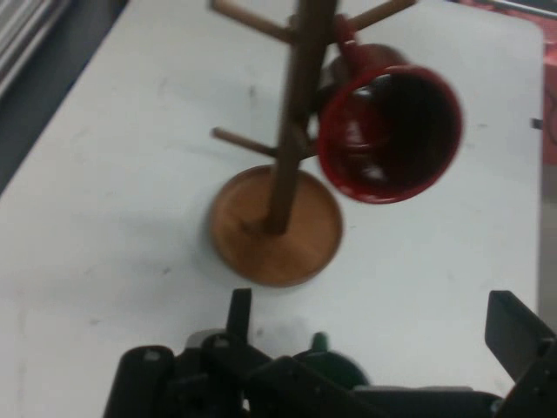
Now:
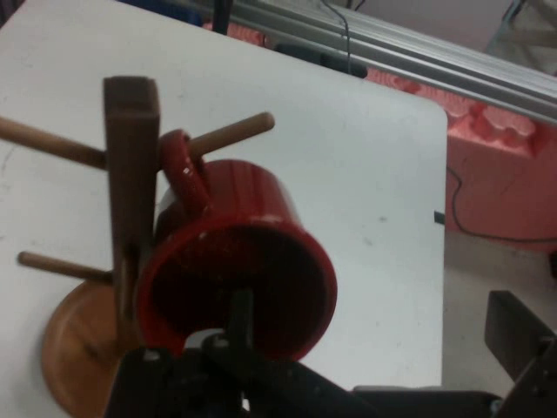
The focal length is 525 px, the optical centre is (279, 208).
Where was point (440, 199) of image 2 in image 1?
[536, 106]
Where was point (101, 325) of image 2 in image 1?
[250, 207]
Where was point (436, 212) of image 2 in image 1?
[532, 119]
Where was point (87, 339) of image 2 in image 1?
[241, 217]
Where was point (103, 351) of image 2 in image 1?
[253, 226]
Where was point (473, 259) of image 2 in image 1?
out of view
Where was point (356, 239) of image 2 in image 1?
hidden
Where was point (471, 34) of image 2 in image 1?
out of view
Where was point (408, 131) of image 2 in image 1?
[505, 48]
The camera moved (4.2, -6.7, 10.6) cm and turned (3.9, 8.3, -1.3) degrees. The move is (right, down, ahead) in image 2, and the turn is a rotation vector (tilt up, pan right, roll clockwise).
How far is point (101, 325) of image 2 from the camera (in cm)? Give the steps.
Match in image 1: (250, 207)
Lens distortion: small
With the camera's turn undone = (250, 207) rotated by (-3.9, -8.3, 1.3) degrees = (172, 242)
Disparity in y = 242 - 325 = -83 px
Pixels from centre = 242 - 208 = 34 px
Depth = (focal length * move down - pixels from centre * move ahead) / disparity = (525 * (-6.7) - 34 * 10.6) / (-83) = (-3517.5 - 360.4) / (-83) = -3877.9 / (-83) = 46.7 cm
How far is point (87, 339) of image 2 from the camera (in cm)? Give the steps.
Match in image 1: (241, 217)
Lens distortion: small
With the camera's turn undone = (241, 217) rotated by (-3.9, -8.3, 1.3) degrees = (162, 252)
Disparity in y = 252 - 339 = -87 px
Pixels from centre = 252 - 208 = 44 px
Depth = (focal length * move down - pixels from centre * move ahead) / disparity = (525 * (-6.7) - 44 * 10.6) / (-87) = (-3517.5 - 466.4) / (-87) = -3983.9 / (-87) = 45.8 cm
